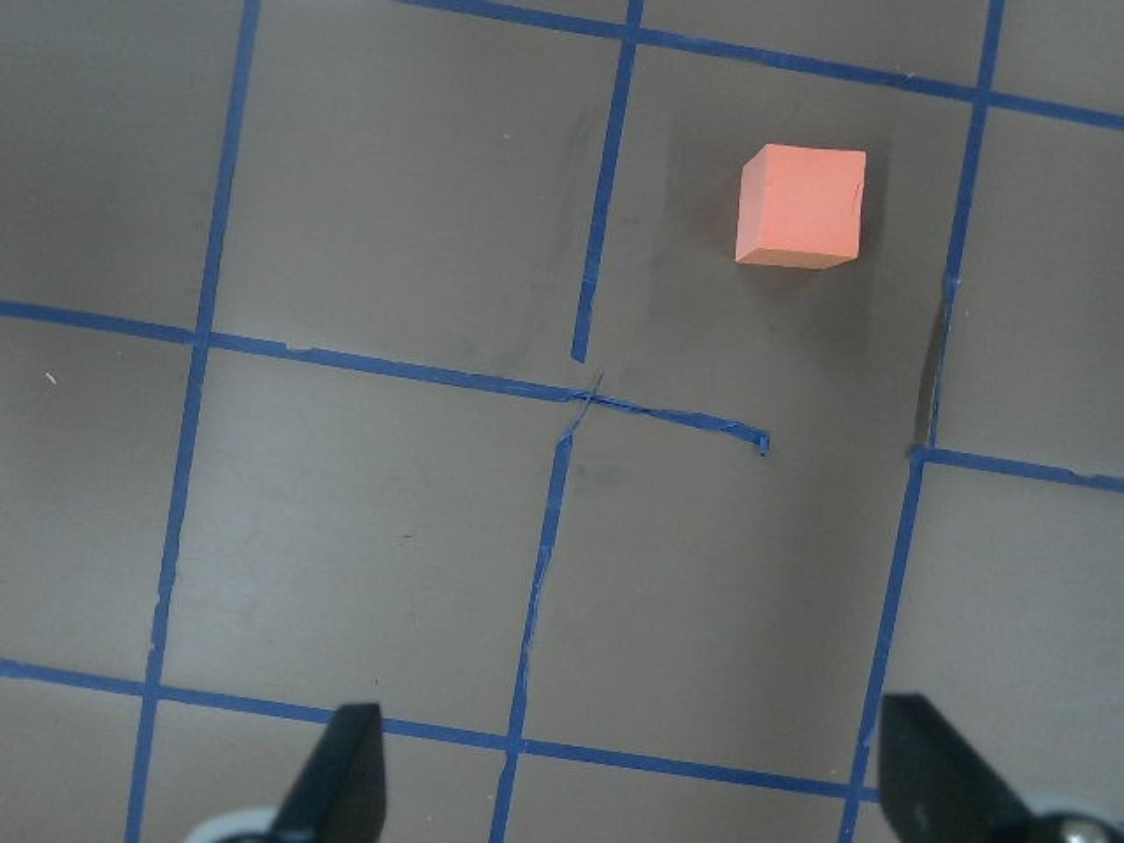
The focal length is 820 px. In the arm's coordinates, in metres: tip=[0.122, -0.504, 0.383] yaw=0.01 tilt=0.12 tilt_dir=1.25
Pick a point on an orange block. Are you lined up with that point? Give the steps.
Orange block: at (801, 194)
Where the gripper would land: (567, 516)
Offset right in the picture: about 0.139 m
Offset up in the picture: about 0.194 m
Picture right, in the arm's axes = (cos(yaw), sin(yaw)) = (cos(0.01), sin(0.01)) = (1.000, 0.010)
Picture up, in the arm's axes = (-sin(yaw), cos(yaw)) = (-0.010, 1.000)
Move = offset right * picture right + offset up * picture up = 0.139 * (1.000, 0.010) + 0.194 * (-0.010, 1.000) = (0.137, 0.195) m
New position = tip + move = (0.122, -0.504) + (0.137, 0.195) = (0.259, -0.309) m
Length of the move = sqrt(0.137^2 + 0.195^2) = 0.238 m
Lined up (within 0.02 m)? 0.238 >= 0.02, so no
